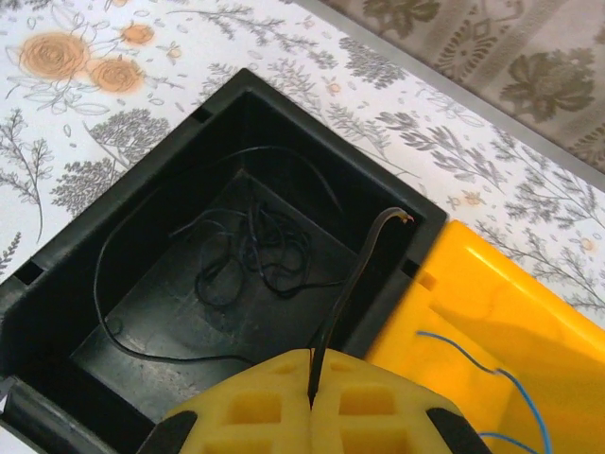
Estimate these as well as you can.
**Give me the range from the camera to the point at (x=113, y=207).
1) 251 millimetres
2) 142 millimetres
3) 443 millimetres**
2) 142 millimetres

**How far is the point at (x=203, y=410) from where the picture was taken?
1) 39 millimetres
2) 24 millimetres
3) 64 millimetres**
3) 64 millimetres

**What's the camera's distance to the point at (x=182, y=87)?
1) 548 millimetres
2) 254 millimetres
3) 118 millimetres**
2) 254 millimetres

